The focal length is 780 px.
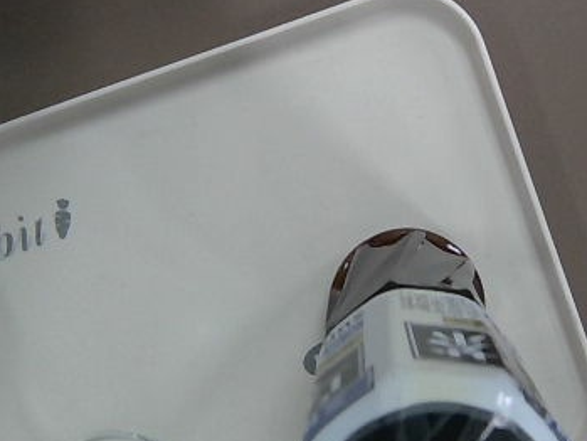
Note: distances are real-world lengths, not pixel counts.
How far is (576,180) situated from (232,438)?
0.18 m

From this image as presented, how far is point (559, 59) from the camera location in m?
0.32

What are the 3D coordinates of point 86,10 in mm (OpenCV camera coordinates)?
(-88, -89, 335)

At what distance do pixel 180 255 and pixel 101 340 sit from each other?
0.05 m

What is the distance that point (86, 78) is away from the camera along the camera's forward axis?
0.34 m

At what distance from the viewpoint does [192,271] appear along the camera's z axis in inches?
13.48

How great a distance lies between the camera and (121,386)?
35.2cm

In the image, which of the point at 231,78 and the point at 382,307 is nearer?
the point at 382,307

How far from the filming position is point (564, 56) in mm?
316

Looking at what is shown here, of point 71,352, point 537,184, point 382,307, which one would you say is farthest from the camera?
point 71,352

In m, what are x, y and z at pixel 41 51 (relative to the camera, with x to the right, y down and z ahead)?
(-0.107, -0.072, 0.339)

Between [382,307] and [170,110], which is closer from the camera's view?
[382,307]

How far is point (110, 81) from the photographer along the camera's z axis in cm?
33.8

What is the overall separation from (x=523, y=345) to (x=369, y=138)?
0.11 m

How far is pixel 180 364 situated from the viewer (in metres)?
0.35

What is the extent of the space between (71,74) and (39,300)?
0.320 ft

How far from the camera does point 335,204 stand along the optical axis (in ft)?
1.09

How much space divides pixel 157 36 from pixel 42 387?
15.9 centimetres

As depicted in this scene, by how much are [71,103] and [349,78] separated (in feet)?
0.39

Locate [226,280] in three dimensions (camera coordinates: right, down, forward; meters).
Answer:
(-0.028, 0.025, 0.341)

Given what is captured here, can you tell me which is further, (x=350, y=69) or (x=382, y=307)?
(x=350, y=69)

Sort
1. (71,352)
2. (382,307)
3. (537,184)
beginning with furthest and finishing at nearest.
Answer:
1. (71,352)
2. (537,184)
3. (382,307)

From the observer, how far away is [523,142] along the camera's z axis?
32.2cm
